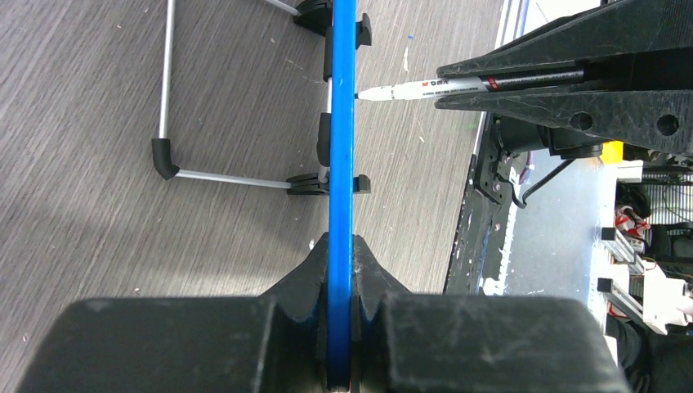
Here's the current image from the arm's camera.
Q1. Which one is more in the foreground, the surface at [430, 169] or the surface at [357, 164]?
A1. surface at [357, 164]

Q2. Estimate the distance from the camera to the surface at [257, 66]. I need it in centimeters.
A2. 27.6

Q3. How far back from the lens is the surface at [21, 83] in centimeters?
A3. 18.7

Q4. For the log: distance between the surface at [523, 217] and the surface at [257, 66] in centimeters?
A4. 45.7

Q5. In this picture, how far from the camera is the surface at [523, 217] in centimeters?
A5. 54.5

Q6. I want to know how far the surface at [122, 283] is from the camera. I need it in centimeters.
A6. 21.2

Q7. Less than 10 centimeters from the camera: is that where the surface at [51, 192] is? True or false?
A7. False.

